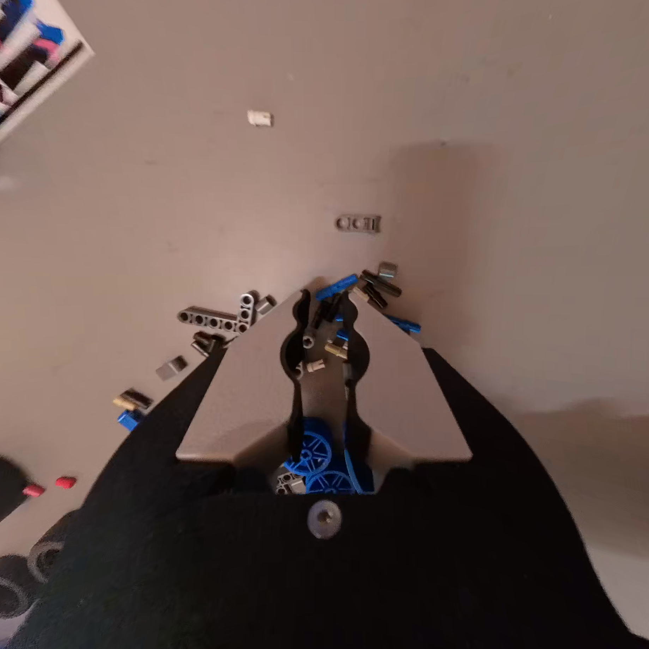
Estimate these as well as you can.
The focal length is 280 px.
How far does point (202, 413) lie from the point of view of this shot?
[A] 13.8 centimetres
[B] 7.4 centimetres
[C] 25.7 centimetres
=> [B] 7.4 centimetres
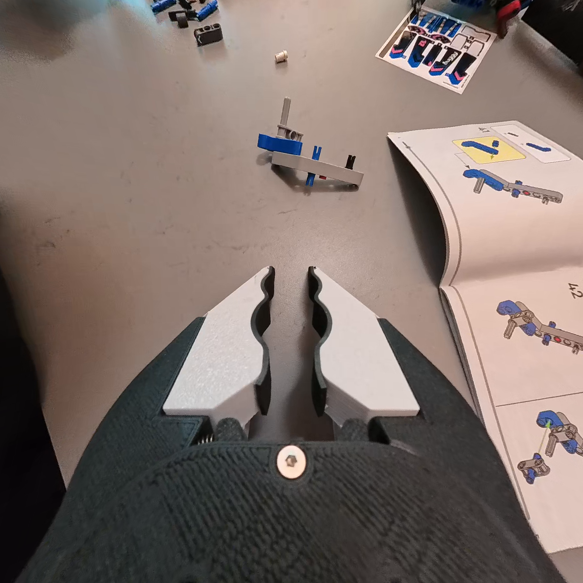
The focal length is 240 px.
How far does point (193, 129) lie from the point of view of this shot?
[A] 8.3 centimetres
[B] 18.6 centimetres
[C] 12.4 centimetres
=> [B] 18.6 centimetres
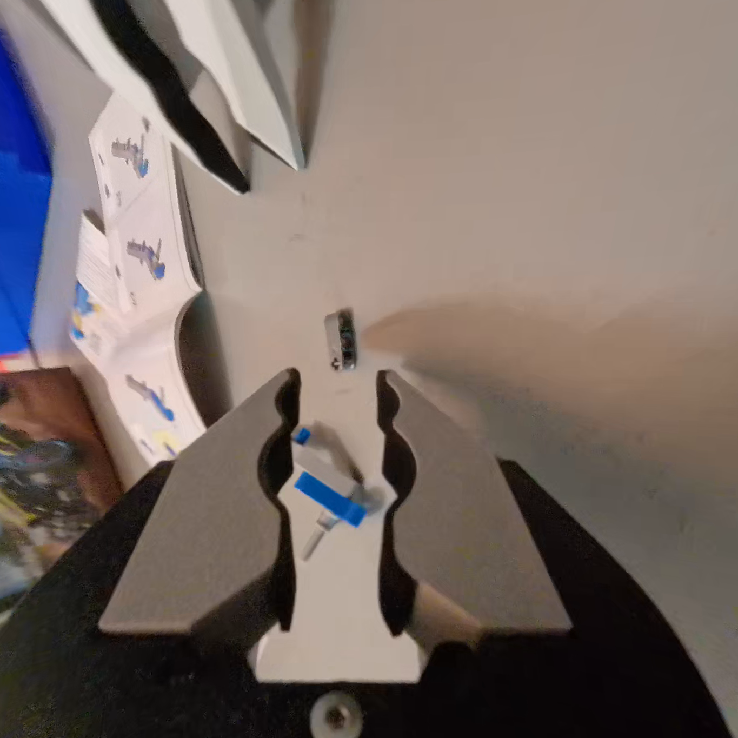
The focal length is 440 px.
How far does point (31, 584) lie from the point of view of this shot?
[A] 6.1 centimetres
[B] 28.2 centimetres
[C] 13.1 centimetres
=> [B] 28.2 centimetres
